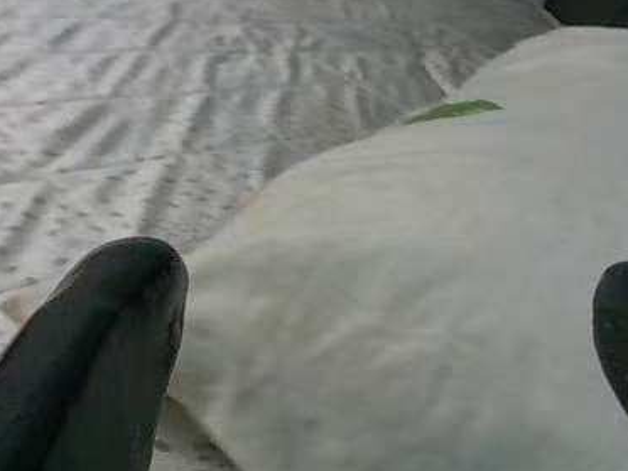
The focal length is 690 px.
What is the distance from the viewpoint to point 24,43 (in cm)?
64.2

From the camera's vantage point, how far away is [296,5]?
0.979 metres

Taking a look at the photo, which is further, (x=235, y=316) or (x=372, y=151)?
(x=372, y=151)

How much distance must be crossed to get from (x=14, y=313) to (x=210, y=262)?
0.422 ft

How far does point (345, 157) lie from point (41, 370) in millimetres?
249

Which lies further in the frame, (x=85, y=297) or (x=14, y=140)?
(x=14, y=140)

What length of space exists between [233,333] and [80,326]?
182mm

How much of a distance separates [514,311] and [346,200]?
0.271 feet

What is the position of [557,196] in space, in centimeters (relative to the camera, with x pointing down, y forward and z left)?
(-1.4, 24.8, -8.9)

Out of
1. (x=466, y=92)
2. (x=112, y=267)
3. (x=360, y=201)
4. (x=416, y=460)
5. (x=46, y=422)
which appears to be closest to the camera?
(x=46, y=422)

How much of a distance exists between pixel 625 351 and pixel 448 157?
192 millimetres

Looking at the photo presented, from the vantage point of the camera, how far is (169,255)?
0.321 ft

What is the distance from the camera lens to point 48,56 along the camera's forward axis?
62.7 cm

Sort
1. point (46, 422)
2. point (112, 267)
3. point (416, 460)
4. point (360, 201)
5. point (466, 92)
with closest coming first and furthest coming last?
point (46, 422) < point (112, 267) < point (416, 460) < point (360, 201) < point (466, 92)

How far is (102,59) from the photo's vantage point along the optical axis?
0.649m

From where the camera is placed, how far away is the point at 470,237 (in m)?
0.240

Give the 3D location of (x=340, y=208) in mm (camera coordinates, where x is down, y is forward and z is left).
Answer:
(-11, 269, -10)

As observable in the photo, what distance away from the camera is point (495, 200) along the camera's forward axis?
0.823 feet

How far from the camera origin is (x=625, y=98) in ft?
1.020

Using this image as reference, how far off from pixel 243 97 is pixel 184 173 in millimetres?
177

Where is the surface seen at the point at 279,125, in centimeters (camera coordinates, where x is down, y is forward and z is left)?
(-9.8, 61.4, 3.0)

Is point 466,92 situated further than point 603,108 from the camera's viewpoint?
Yes

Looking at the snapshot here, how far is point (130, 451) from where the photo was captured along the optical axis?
3.20 inches
